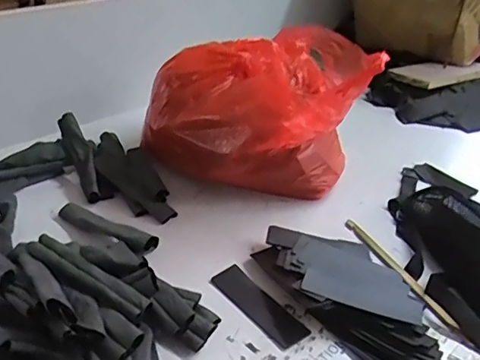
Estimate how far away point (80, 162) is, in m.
0.85
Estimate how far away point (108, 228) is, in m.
0.74
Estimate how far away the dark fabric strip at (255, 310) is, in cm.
66.7
